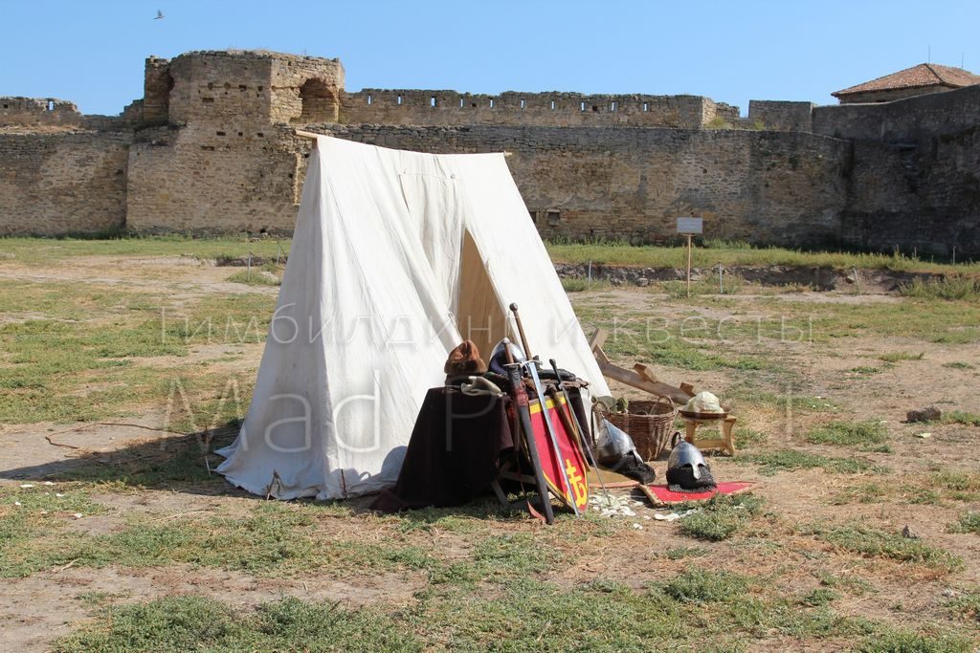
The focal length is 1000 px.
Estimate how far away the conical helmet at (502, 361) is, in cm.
606.4
